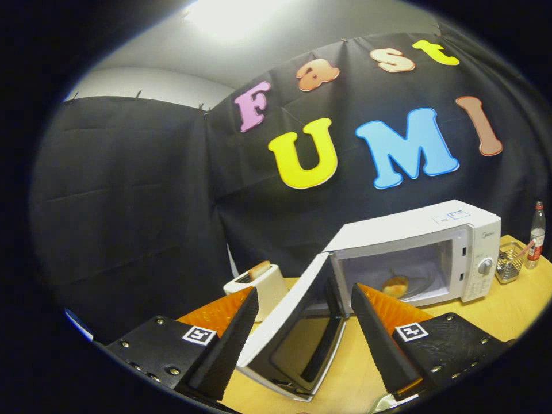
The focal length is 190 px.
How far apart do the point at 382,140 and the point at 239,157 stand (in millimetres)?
708

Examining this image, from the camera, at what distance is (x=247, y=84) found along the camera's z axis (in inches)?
37.10

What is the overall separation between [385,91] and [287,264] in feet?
3.32

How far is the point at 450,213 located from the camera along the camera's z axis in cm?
33.0

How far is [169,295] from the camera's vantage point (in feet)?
2.19

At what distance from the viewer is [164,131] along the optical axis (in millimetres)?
835

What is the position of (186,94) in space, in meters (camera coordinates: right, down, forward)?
(-0.984, -1.321, 1.434)

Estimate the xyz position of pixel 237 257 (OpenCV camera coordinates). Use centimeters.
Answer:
(-22.5, 31.9, 101.0)

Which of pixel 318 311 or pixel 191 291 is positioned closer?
pixel 318 311

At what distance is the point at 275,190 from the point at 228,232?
0.39m

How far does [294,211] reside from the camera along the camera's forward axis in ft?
2.72

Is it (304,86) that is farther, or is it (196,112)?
(196,112)

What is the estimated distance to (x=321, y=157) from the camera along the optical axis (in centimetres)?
74.4

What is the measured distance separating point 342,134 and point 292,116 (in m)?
0.28

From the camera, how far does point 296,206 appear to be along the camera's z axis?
32.32 inches

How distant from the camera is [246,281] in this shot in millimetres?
526

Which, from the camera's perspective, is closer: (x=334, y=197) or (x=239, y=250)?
(x=334, y=197)

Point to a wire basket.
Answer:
(508, 263)
